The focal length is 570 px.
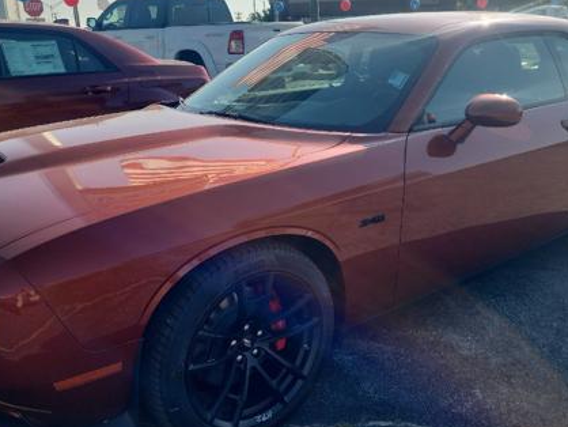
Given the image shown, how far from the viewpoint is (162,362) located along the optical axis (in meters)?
1.74

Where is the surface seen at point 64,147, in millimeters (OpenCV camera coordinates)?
(-868, -260, 2278)

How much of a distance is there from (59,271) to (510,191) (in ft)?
6.78

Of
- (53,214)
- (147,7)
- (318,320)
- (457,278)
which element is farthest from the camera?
(147,7)

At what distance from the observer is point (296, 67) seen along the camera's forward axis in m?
2.93

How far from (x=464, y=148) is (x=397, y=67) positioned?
18.8 inches

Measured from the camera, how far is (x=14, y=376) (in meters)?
1.55

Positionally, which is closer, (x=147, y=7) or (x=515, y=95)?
(x=515, y=95)

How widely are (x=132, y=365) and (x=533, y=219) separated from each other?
2.14 m

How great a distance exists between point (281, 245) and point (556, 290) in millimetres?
2002

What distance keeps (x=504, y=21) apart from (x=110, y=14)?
30.2 ft

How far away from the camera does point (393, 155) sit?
226 cm

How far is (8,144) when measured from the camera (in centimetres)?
239

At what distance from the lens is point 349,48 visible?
9.40 feet

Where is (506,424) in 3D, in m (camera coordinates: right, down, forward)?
(0.84, 0.80, 2.13)

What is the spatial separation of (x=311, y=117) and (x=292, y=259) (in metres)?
0.78

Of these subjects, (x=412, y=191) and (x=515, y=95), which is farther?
(x=515, y=95)

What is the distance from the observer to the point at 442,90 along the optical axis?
255 centimetres

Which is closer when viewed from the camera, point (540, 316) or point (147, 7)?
point (540, 316)

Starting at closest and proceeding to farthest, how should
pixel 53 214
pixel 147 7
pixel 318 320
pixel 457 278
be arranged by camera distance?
1. pixel 53 214
2. pixel 318 320
3. pixel 457 278
4. pixel 147 7

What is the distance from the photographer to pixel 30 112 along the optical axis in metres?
4.57

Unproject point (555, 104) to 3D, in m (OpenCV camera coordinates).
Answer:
(1.43, -0.58, 3.01)

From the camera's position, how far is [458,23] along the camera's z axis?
279cm
